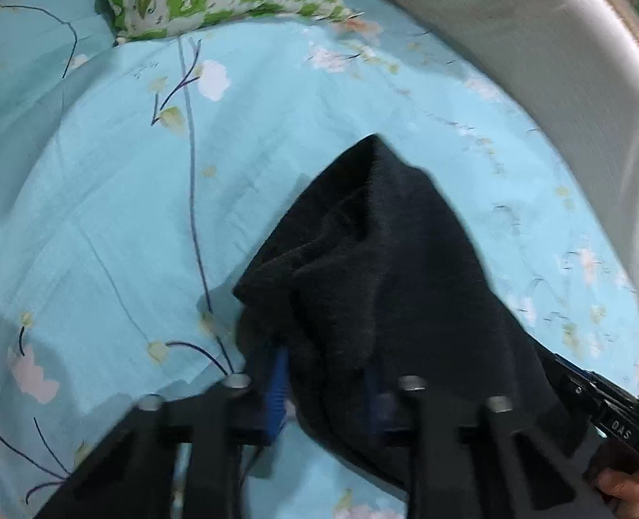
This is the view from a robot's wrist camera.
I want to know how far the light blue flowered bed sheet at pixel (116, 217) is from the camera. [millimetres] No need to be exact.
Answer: Approximately 104 mm.
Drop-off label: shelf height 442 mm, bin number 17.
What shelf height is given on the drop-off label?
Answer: 442 mm
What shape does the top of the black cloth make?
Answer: A rounded point
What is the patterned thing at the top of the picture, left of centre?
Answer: It looks like a green and white patterned pillow or cushion.
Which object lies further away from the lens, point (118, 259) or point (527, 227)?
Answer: Point (527, 227) sits farther back.
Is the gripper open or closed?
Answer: It is open.
